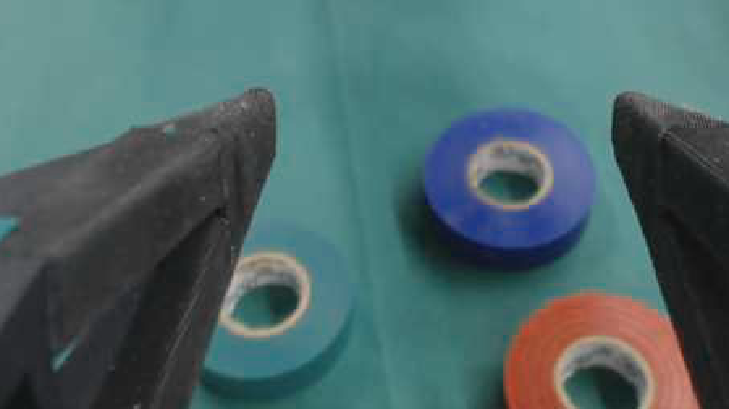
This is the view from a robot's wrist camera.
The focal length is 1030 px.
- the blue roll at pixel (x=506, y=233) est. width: 75 millimeters
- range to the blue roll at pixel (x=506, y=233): 441 millimeters
